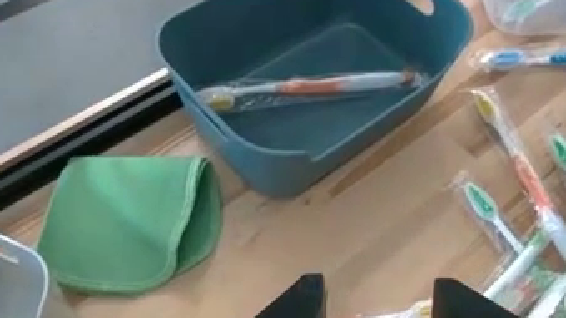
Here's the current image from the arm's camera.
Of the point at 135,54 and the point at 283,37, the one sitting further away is the point at 135,54.
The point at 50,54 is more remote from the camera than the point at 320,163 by 1287 mm.
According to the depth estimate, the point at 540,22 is 492 mm from the camera.
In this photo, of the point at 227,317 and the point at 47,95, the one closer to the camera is the point at 227,317.
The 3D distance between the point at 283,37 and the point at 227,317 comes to 238 mm.
